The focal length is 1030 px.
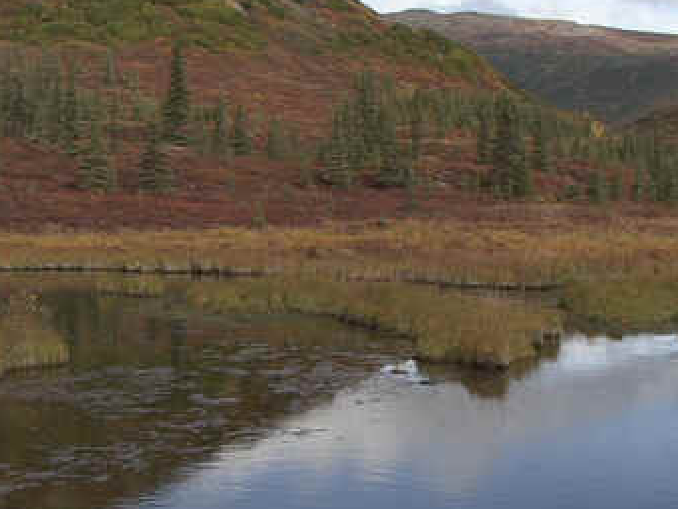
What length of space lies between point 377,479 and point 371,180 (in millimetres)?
62953

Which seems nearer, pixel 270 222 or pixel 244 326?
pixel 244 326

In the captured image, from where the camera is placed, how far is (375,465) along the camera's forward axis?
17225mm

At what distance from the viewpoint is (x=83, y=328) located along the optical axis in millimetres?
29318

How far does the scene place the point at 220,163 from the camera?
7789cm

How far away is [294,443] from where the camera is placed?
1839 cm

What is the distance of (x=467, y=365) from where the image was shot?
25.2 metres

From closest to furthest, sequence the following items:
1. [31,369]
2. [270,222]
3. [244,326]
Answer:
[31,369], [244,326], [270,222]

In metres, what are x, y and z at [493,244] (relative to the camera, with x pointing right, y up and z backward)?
(7.03, 0.46, -46.54)

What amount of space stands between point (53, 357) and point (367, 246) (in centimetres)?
2359

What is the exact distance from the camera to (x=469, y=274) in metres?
39.0

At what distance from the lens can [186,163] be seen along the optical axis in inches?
2978

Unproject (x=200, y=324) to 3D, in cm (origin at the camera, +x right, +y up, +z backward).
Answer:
(-411, -208, -3034)

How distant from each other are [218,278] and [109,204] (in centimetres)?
2281

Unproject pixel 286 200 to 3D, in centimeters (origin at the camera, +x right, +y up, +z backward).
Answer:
(-345, 359, -6760)

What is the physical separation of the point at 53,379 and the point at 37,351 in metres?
1.60

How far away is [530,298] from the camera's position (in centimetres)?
3555

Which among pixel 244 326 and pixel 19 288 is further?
pixel 19 288

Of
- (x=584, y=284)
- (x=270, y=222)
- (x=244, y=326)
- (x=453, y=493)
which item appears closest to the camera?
(x=453, y=493)

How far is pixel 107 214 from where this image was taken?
58161mm

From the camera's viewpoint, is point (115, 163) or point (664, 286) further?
point (115, 163)

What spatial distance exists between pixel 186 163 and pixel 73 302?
42218 mm

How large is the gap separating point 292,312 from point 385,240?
629 inches
